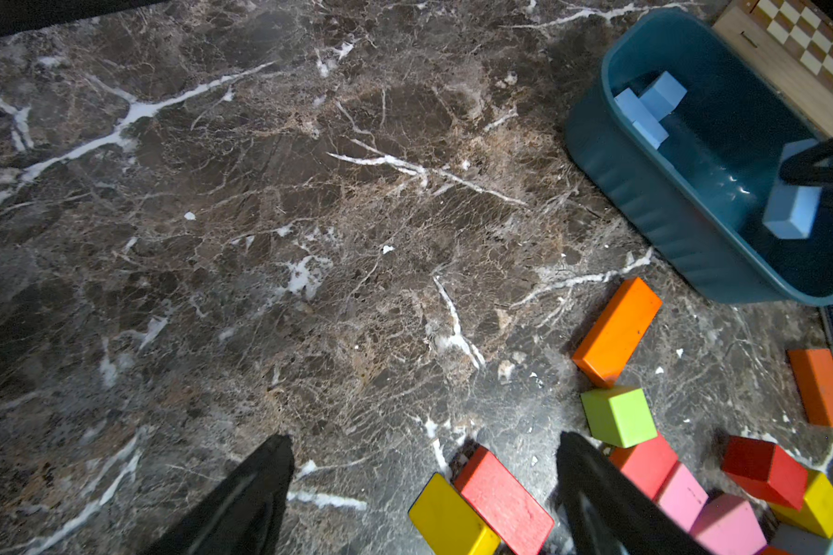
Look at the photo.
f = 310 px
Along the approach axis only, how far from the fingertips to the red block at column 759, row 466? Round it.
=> 8 centimeters
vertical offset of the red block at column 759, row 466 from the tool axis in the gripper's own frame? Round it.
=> 13 centimeters down
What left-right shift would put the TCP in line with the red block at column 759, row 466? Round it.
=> 25 centimeters right
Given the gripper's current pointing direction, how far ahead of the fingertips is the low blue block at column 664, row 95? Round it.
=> 27 centimeters
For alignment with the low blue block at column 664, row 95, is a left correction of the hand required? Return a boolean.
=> false
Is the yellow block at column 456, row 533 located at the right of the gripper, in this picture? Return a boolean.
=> true
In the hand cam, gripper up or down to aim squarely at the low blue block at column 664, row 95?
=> up
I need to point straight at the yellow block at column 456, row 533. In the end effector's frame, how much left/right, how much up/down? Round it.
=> 2 centimeters right / 12 centimeters down
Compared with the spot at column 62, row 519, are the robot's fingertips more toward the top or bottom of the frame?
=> top
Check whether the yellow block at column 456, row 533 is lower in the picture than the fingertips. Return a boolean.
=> true
